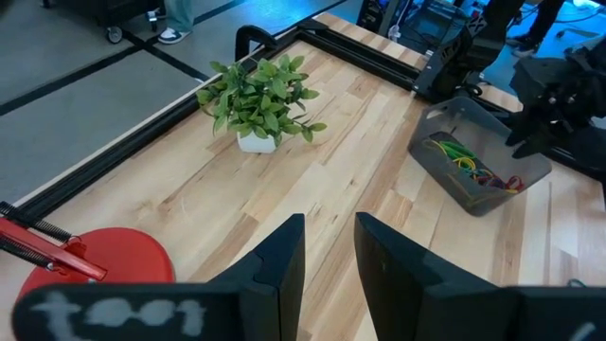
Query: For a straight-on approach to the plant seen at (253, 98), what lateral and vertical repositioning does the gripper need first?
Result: 78mm to the left and 12mm up
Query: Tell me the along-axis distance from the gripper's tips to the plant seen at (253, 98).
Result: 308mm
